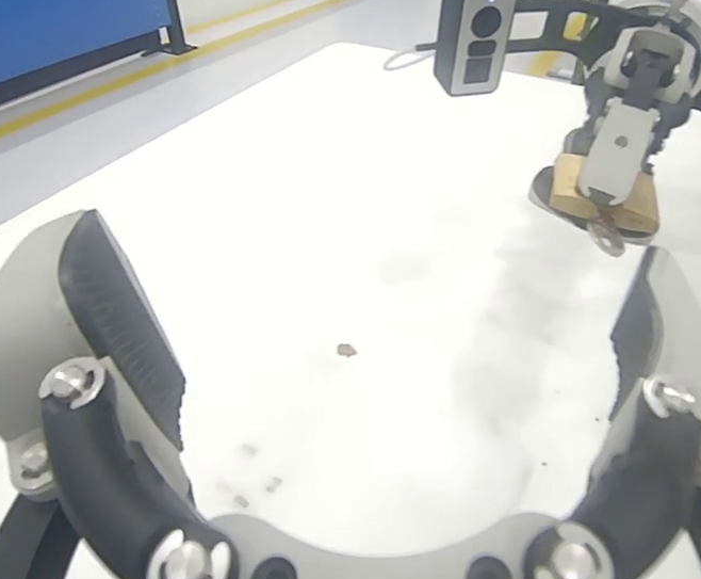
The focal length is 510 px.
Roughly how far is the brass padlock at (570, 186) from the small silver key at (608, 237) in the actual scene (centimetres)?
That's roughly 2.8 centimetres.
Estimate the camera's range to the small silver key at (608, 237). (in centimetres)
Somewhere near 20.9 centimetres.
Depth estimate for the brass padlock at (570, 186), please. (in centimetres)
Maybe 20.6 centimetres.
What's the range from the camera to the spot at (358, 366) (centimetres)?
Estimated at 35.1 centimetres.
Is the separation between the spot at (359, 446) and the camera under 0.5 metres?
yes
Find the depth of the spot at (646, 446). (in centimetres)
Roughly 7.7 centimetres.
